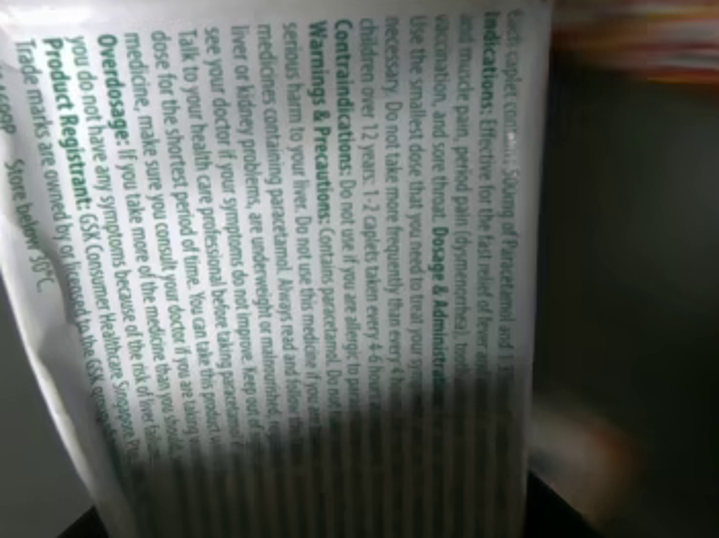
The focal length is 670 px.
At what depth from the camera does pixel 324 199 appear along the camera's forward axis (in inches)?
2.41

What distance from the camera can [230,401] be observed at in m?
0.07

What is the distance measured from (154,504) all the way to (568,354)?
0.433ft

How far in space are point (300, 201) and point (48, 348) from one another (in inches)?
1.12

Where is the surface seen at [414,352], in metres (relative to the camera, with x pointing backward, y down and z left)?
(-0.067, 0.008, -0.005)

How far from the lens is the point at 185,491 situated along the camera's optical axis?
69mm

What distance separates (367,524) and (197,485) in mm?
19

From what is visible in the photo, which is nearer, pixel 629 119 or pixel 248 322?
pixel 248 322

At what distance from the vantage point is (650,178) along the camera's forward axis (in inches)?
6.51

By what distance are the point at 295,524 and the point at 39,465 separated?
0.319 ft

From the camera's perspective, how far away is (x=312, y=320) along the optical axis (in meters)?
0.07

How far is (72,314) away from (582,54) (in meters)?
0.12

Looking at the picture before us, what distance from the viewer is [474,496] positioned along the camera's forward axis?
0.235 feet

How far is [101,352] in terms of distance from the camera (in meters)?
0.06

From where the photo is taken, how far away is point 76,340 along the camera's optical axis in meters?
0.06

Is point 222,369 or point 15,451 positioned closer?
point 222,369

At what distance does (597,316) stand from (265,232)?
13.4 cm

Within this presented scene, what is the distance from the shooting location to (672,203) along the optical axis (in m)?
0.17

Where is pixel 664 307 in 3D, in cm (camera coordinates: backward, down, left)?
(-18.1, 1.0, -8.1)

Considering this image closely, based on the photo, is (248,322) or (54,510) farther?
(54,510)

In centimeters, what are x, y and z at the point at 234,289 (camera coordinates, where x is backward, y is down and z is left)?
(-6.3, 0.2, 1.2)
